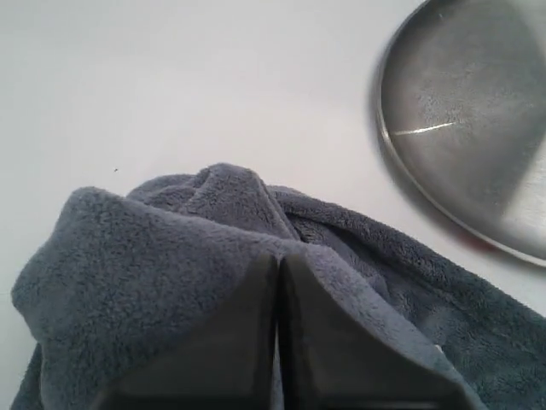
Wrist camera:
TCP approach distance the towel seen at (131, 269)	0.03 metres
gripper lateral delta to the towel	left by 0.05 metres
